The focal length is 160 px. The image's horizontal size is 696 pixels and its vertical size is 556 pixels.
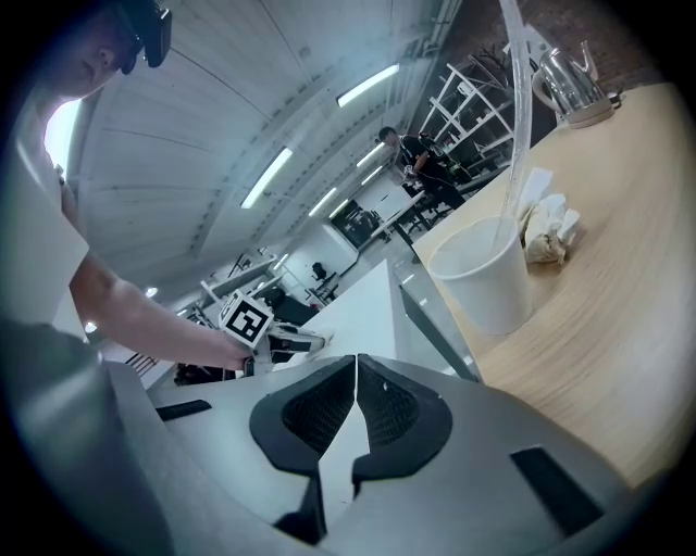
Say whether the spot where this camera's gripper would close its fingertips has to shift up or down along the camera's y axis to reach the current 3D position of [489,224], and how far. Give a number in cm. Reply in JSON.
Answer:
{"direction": "up", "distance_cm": 9.6}

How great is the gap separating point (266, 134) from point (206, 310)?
2804 mm

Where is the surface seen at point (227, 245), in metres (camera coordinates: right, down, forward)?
(-3.066, -0.752, 3.335)

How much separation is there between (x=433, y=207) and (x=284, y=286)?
3.782 metres

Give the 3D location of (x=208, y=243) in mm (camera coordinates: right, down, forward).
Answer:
(-2958, -673, 2622)

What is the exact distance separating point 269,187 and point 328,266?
9.976 feet

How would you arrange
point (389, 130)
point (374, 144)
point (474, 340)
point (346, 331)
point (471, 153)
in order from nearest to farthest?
point (474, 340) → point (346, 331) → point (389, 130) → point (471, 153) → point (374, 144)

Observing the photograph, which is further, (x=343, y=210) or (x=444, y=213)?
(x=343, y=210)

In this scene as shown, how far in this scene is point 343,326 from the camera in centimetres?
36.3

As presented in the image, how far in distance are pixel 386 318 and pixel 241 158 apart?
286.6 centimetres

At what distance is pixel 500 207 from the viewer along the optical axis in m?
0.237

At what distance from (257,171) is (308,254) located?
3.320m

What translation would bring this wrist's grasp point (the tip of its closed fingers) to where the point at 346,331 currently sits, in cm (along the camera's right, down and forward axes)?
(-1.3, 5.8, 22.0)

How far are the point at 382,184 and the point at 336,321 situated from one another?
5.789m

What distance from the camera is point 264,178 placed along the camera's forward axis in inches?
81.46

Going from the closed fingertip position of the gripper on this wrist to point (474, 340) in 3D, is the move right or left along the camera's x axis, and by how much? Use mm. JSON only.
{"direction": "right", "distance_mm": 111}

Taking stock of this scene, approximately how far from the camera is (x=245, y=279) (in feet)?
9.272

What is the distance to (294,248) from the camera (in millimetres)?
5311

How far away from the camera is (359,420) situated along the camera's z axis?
13.1 centimetres

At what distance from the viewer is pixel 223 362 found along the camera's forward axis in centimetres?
21.4

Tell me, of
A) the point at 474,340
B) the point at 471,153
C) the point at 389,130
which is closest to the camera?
the point at 474,340

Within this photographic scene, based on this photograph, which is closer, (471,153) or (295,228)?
(471,153)

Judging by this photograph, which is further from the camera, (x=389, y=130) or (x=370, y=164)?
(x=370, y=164)

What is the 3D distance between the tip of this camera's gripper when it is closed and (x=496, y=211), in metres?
0.351

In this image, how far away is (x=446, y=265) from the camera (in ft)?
0.403

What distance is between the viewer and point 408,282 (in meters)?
2.159

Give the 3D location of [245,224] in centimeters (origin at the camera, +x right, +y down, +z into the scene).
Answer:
(-254.3, -122.2, 327.9)
